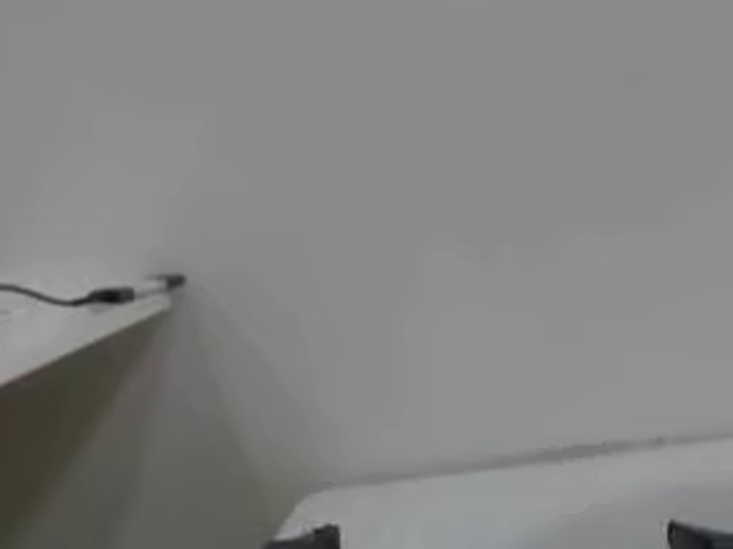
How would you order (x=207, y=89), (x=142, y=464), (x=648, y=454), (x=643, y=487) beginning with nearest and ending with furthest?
(x=643, y=487) < (x=648, y=454) < (x=207, y=89) < (x=142, y=464)

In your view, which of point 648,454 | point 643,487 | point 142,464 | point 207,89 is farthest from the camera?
point 142,464

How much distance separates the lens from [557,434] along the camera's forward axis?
727 mm

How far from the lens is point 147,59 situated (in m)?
0.75

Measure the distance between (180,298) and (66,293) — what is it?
4.34 inches

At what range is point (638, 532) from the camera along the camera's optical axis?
0.56m

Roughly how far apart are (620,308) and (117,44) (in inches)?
19.22

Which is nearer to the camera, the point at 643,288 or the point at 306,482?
the point at 643,288

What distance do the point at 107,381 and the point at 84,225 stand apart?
0.15 metres

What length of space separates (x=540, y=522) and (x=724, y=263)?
26.9cm

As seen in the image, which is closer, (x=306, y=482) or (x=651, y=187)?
(x=651, y=187)

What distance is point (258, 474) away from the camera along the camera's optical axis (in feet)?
2.62

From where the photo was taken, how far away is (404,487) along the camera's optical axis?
2.388 ft

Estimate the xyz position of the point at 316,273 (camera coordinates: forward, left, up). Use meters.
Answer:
(0.750, 0.042, 0.000)

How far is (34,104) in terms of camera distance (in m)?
0.78

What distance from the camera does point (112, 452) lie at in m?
0.83

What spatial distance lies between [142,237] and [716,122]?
508 mm

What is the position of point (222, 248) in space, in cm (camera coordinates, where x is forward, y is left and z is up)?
(76.5, 12.6, 2.2)

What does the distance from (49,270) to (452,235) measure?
14.87 inches

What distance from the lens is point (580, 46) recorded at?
2.192 ft

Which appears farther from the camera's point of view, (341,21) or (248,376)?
(248,376)

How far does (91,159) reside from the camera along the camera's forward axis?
77.8 cm

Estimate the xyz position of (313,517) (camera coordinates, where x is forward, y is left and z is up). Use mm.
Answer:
(712, 45, -211)
